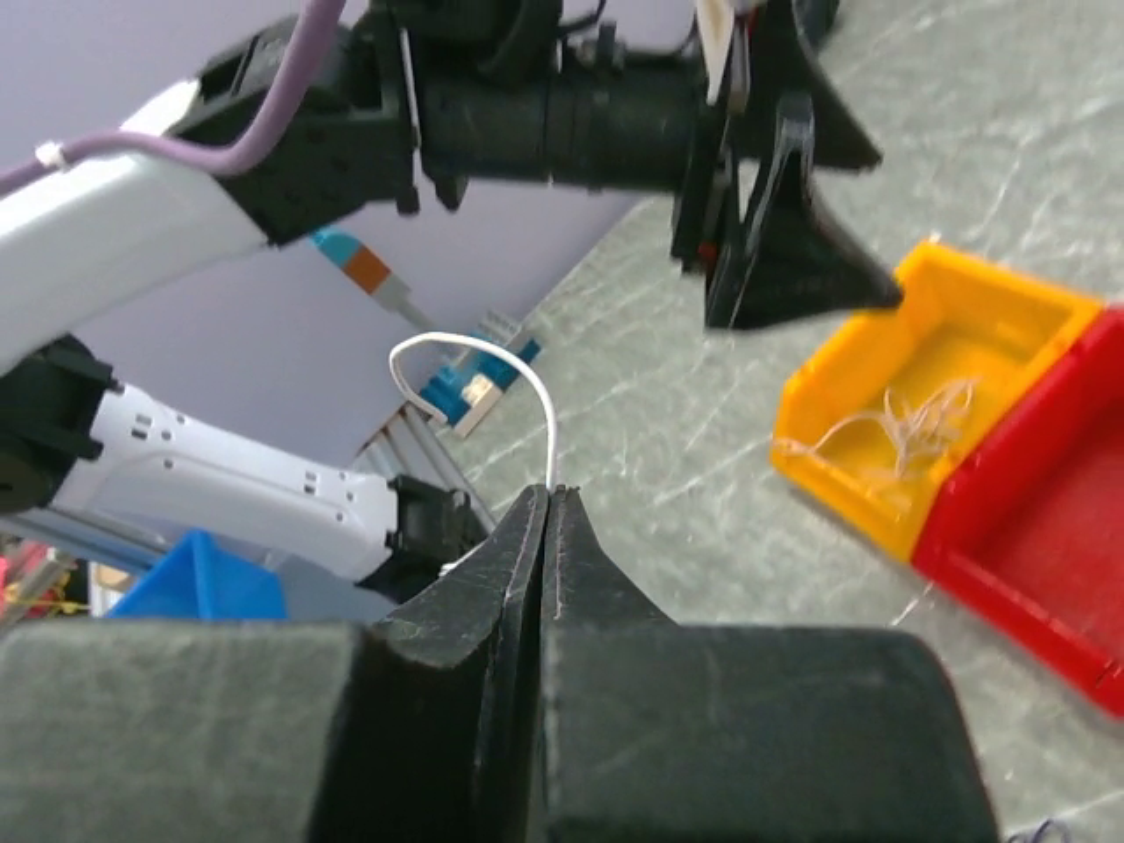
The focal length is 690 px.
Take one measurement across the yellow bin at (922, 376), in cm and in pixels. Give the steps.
Actual size ≈ 18.4 cm
Opposite edges: (823, 503), (1003, 269)
Size in pixels = sqrt((1003 - 823)^2 + (503 - 269)^2) = 295 px
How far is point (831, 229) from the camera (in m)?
0.259
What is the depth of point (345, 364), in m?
0.760
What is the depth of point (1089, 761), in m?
0.349
